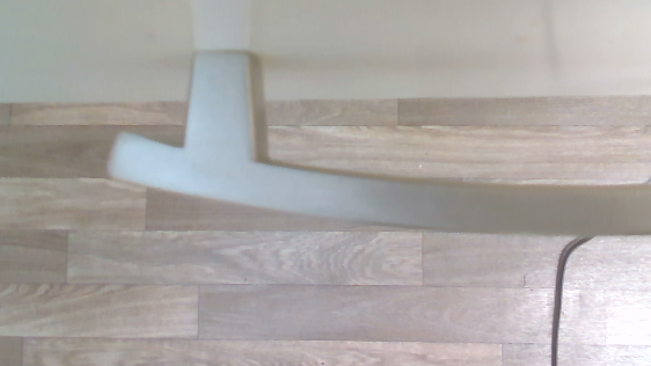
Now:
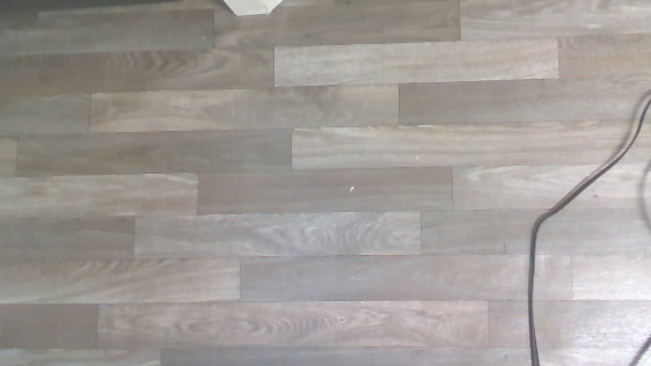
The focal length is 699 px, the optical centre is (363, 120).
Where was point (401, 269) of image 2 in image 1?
[397, 303]
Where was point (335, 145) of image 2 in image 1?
[319, 148]
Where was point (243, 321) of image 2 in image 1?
[202, 362]
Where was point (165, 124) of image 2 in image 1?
[106, 116]
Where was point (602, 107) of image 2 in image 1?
[650, 109]
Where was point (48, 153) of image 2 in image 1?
out of view
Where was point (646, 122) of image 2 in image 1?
out of view
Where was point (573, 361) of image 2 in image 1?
out of view
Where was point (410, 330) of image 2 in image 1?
out of view
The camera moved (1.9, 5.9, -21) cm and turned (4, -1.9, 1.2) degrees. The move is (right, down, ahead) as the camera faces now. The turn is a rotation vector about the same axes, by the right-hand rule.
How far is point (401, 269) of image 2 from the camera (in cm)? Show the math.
Same point in image 1: (397, 303)
Lens distortion: small
Without the rotation = (397, 303) rotated by (-4, 1.9, -1.2) degrees = (426, 356)
Shift in y = 356 - 269 = 87 px
Pixels from centre = 356 - 120 = 236 px
Depth = (focal length * move down - pixels from centre * move ahead) / shift = (699 * 5.9 - 236 * (-21)) / 87 = (4124.1 - (-4956)) / 87 = 9080.1 / 87 = 104.4 cm
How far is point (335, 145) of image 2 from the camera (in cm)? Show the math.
Same point in image 1: (319, 148)
Lens distortion: small
Without the rotation = (319, 148) rotated by (-4, 1.9, -1.2) degrees = (343, 198)
Shift in y = 198 - 145 = 53 px
Pixels from centre = 198 - 120 = 78 px
Depth = (focal length * move down - pixels from centre * move ahead) / shift = (699 * 5.9 - 78 * (-21)) / 53 = (4124.1 - (-1638)) / 53 = 5762.1 / 53 = 108.7 cm
